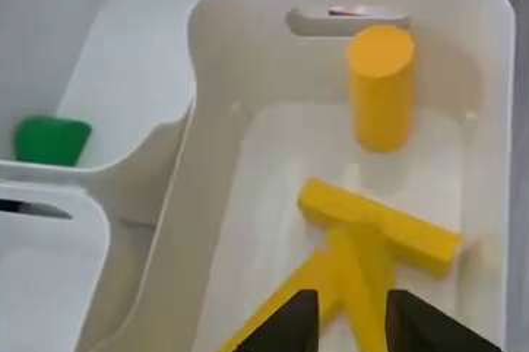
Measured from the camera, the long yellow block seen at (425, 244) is 0.213 m away.
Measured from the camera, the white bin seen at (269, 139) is 0.272 m away.
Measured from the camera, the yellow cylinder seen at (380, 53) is 0.204 m away.
